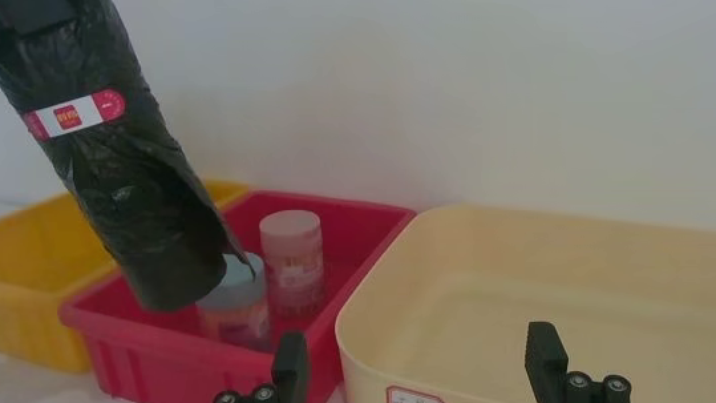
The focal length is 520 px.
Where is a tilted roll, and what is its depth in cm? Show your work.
Pixel: (106, 137)
Edge pixels: (39, 144), (147, 85)
Apparent size = sqrt((147 - 39)^2 + (144 - 85)^2) = 123 px
Actual size ≈ 4.4 cm
Depth = focal length * actual size / apparent size = 520 * 4.4 / 123 = 18.6 cm
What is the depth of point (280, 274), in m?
0.423
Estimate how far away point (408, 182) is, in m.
0.497
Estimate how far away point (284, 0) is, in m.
0.462
